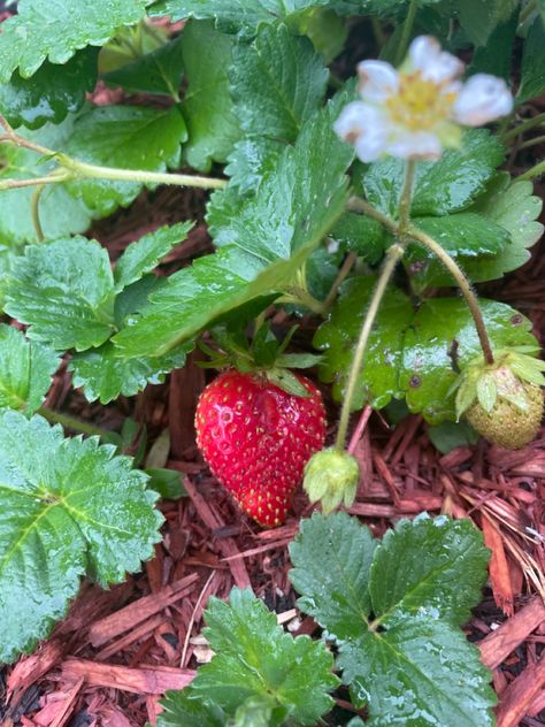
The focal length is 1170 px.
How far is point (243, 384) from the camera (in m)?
0.25
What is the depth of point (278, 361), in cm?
25.3
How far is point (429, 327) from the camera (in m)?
0.26
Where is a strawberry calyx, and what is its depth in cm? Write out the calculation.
Pixel: (260, 357)
Edge pixels: (199, 342), (314, 365)
Size in the image = √((314 - 199)² + (365 - 342)²) = 117 px
Real size ≈ 2.5 cm
Distance = focal length · real size / size in the image = 1170 · 2.5 / 117 = 25.0 cm
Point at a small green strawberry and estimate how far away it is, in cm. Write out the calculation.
Pixel: (331, 479)
Edge pixels: (325, 514), (335, 449)
Size in the image = √((335 - 325)² + (514 - 449)²) = 66 px
Real size ≈ 1.3 cm
Distance = focal length · real size / size in the image = 1170 · 1.3 / 66 = 23.0 cm
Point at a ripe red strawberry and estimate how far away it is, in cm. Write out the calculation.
Pixel: (259, 439)
Edge pixels: (244, 374), (277, 525)
Size in the image = √((277 - 244)² + (525 - 374)²) = 155 px
Real size ≈ 3.3 cm
Distance = focal length · real size / size in the image = 1170 · 3.3 / 155 = 24.9 cm
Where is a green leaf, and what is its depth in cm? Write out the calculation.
Pixel: (252, 243)
Edge pixels: (137, 356), (346, 146)
Size in the image = √((346 - 137)² + (356 - 146)²) = 296 px
Real size ≈ 6.0 cm
Distance = focal length · real size / size in the image = 1170 · 6.0 / 296 = 23.7 cm
